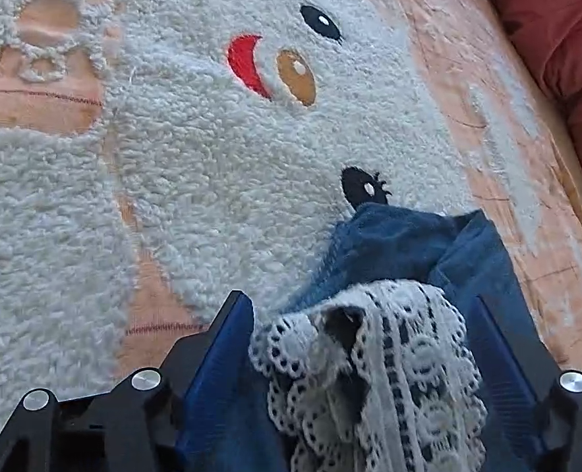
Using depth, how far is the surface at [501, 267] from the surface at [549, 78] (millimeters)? Close to 611 mm.
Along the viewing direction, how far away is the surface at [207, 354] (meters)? I'd estimate 0.088 m.
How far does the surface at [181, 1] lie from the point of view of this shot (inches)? I'd estimate 6.4 in.
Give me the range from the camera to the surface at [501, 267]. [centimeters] It's roughly 20.5 cm from the lens.
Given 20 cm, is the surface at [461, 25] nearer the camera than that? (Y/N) N
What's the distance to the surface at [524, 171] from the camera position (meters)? Approximately 0.372 m.
